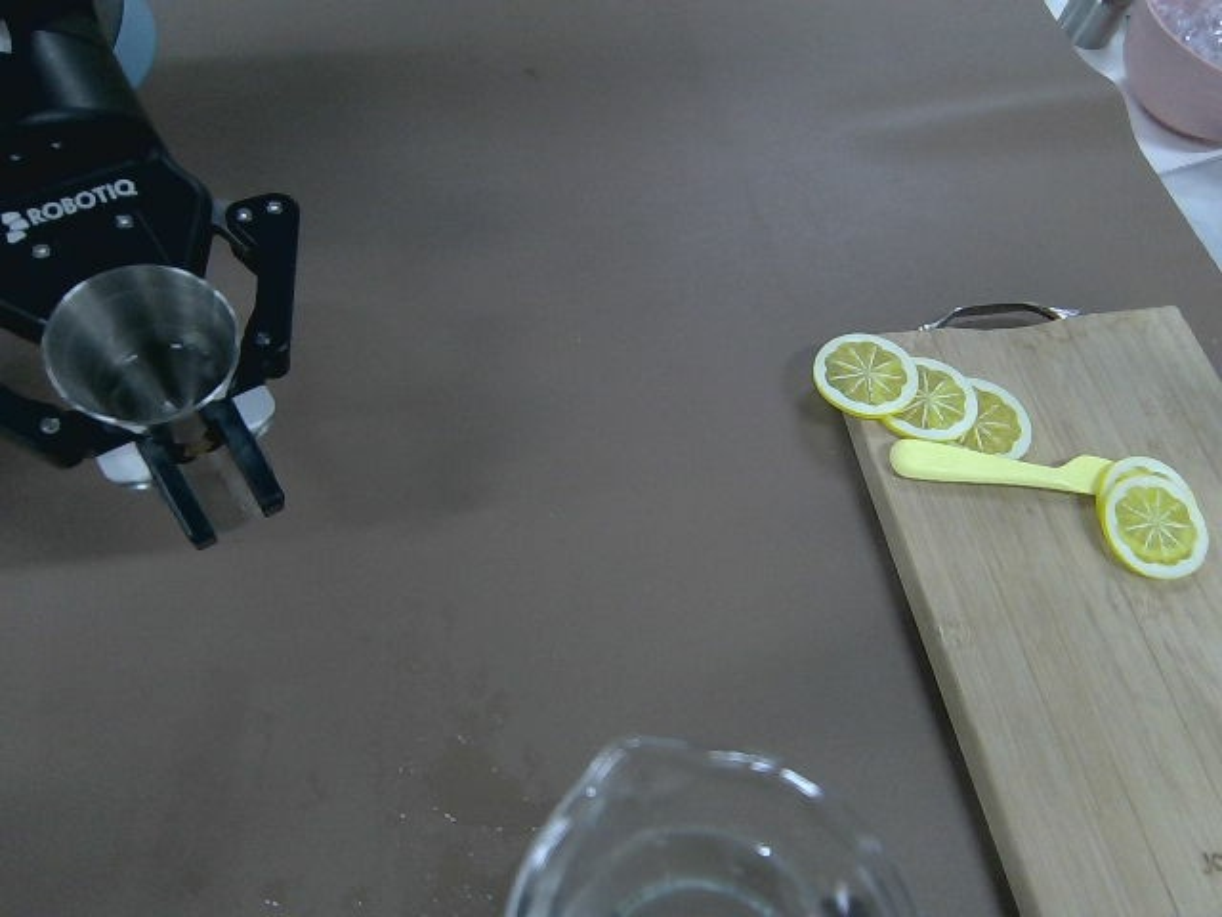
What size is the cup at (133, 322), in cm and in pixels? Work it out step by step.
Physical span: about 4.6 cm
Edge pixels: (115, 268), (166, 422)
Apparent span = sqrt((166 - 115)^2 + (422 - 268)^2) = 162 px
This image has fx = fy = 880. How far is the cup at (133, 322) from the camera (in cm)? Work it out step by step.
Depth = focal length * physical span / apparent span = 880 * 4.6 / 162 = 25.0 cm
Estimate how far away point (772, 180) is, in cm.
60.8
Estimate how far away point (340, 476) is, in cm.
46.5
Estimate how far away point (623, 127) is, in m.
0.619
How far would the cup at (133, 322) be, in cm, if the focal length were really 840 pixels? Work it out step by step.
Depth = focal length * physical span / apparent span = 840 * 4.6 / 162 = 23.9 cm
